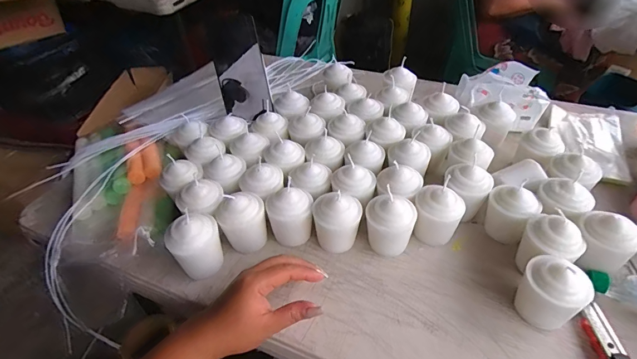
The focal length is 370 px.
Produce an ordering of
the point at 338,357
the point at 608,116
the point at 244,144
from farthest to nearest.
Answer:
1. the point at 608,116
2. the point at 244,144
3. the point at 338,357

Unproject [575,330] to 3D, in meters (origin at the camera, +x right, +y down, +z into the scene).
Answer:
(0.260, 0.153, 0.372)

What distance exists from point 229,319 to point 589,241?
38.3 cm

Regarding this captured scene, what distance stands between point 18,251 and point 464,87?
162.1 cm

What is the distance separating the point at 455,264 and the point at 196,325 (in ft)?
0.985

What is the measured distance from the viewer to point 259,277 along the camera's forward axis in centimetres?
36.1

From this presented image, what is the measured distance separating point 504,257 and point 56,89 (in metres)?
1.669

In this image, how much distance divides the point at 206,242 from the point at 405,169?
253mm

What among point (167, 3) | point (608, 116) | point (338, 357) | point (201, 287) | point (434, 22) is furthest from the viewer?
point (434, 22)

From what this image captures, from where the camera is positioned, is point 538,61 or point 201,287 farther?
point 538,61

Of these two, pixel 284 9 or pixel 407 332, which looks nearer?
pixel 407 332

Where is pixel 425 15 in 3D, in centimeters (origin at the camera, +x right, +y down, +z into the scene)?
(59.0, -90.8, 203.1)

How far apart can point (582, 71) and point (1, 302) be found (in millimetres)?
2179

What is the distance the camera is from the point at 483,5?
4.228 ft

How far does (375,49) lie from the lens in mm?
1906

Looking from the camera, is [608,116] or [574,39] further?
[574,39]

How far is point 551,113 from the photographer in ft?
2.046

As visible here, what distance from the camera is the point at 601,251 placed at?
38.8cm

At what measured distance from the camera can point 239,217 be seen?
1.381ft

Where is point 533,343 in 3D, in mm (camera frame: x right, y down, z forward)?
(215, 164, 368)

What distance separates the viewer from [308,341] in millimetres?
384

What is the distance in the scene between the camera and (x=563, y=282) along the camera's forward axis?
345mm

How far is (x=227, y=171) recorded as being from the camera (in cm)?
49.0
